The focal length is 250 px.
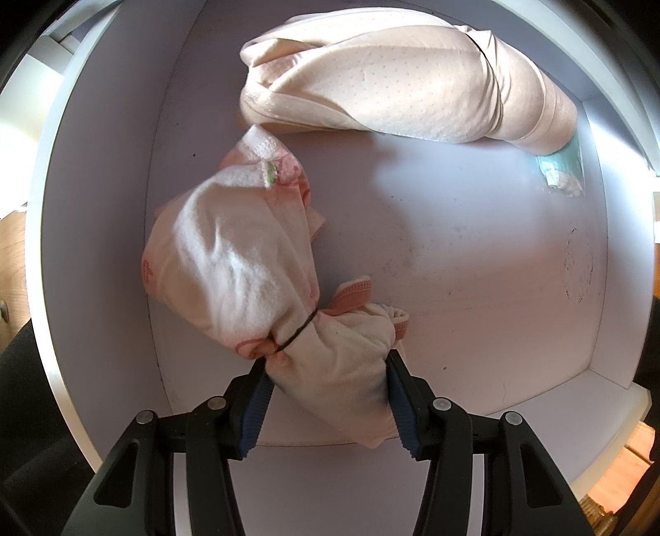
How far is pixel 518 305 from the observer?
0.172m

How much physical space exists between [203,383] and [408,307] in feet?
0.506

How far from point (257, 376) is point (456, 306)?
142 millimetres

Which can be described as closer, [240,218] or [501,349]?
[240,218]

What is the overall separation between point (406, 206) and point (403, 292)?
0.058 meters

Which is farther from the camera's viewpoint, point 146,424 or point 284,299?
point 284,299

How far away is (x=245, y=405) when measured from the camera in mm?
74

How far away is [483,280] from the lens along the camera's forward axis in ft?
0.548

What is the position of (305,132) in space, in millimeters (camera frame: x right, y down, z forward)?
(-16, -102, 149)

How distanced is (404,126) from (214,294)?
0.470 feet

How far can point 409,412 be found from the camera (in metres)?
0.075

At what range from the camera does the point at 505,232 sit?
0.545 feet

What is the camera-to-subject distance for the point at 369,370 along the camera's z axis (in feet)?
0.334

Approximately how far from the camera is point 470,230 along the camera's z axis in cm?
16.3

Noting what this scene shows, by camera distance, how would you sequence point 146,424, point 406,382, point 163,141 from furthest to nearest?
point 163,141 > point 406,382 > point 146,424

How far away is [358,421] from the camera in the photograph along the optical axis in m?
0.106

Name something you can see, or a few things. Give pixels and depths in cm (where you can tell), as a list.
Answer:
- white drawer (474, 264): 16.5 cm
- small teal packet (563, 173)
- black tie (296, 333)

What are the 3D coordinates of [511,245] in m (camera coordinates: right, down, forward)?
(0.151, -0.032, 0.168)
